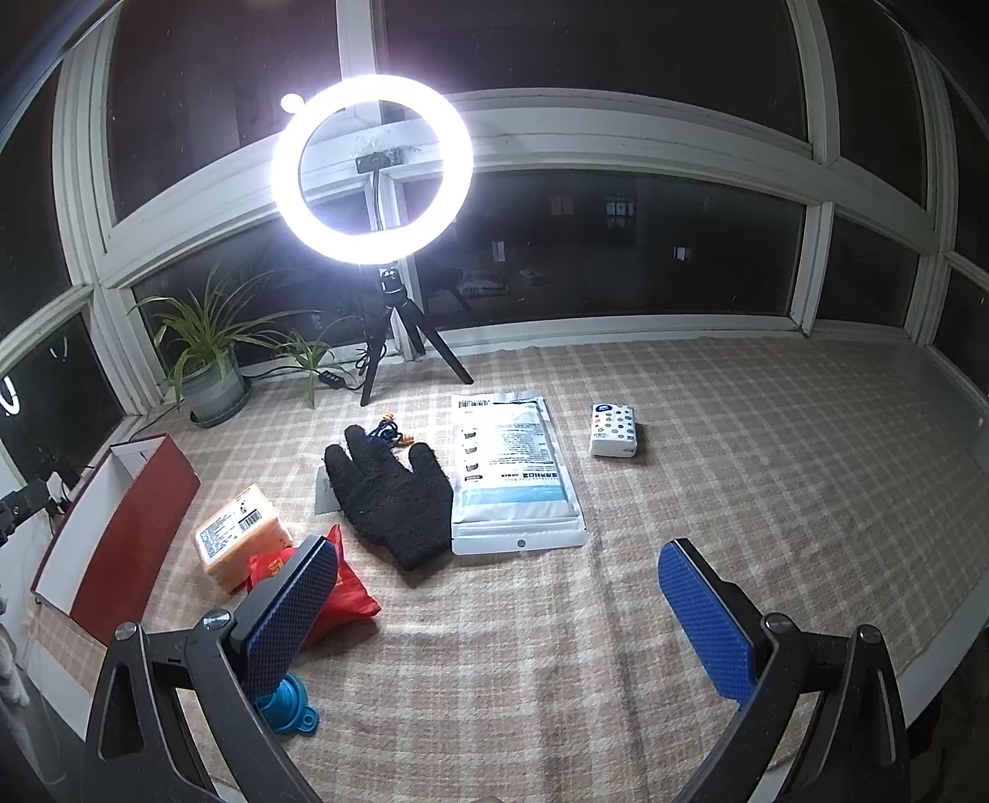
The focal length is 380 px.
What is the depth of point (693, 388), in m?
0.529
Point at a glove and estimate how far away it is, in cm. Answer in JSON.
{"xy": [400, 508], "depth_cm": 38.4}
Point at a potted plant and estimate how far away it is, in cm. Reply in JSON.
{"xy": [204, 375], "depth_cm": 51.6}
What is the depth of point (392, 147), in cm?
42.4
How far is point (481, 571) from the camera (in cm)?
33.5
